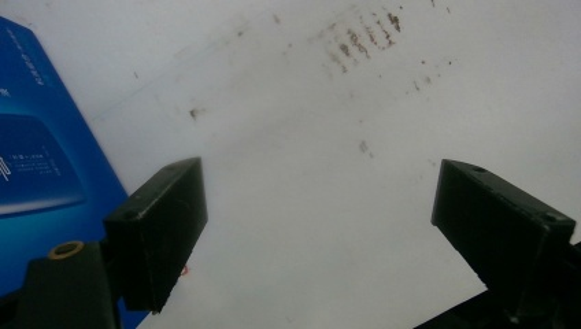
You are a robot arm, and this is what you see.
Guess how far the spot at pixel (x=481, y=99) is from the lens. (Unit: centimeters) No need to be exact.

24 centimeters.

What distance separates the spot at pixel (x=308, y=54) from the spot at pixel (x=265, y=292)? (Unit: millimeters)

206 millimeters.

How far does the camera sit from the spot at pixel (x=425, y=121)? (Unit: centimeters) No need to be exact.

24 centimeters.

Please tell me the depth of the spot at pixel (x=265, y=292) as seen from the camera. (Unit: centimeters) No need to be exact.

26 centimeters.

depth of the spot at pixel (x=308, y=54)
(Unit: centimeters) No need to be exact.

24 centimeters.

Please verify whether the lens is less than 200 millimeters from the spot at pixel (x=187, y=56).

No.

